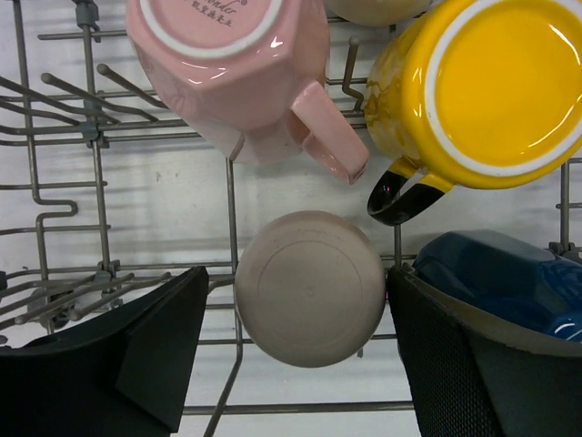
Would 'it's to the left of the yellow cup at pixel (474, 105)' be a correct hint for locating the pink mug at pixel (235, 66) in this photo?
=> Yes.
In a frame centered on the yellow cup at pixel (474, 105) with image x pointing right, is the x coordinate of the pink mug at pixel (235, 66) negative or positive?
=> Negative.
